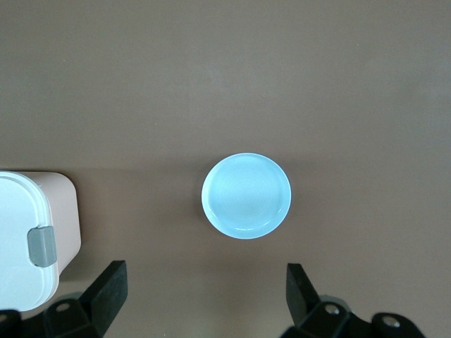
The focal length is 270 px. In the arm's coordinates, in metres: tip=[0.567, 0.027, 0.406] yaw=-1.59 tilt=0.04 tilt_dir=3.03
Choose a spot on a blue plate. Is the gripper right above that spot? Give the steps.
Blue plate: pixel (246, 191)
Spot straight below the gripper: (220, 168)
Gap right in the image: about 0.054 m
Gap up in the image: about -0.052 m
Image right, in the arm's axes = (cos(yaw), sin(yaw)) = (cos(-1.59), sin(-1.59)) = (-0.019, -1.000)
Image up, in the arm's axes = (-sin(yaw), cos(yaw)) = (1.000, -0.019)
Move = gap right * image right + gap up * image up = 0.054 * (-0.019, -1.000) + (-0.052) * (1.000, -0.019) = (-0.053, -0.053) m
Target = tip + move = (0.567, 0.027) + (-0.053, -0.053) = (0.514, -0.026) m
Length of the move = sqrt((-0.053)^2 + (-0.053)^2) = 0.075 m
Lined up (within 0.02 m)? 0.075 >= 0.02, so no
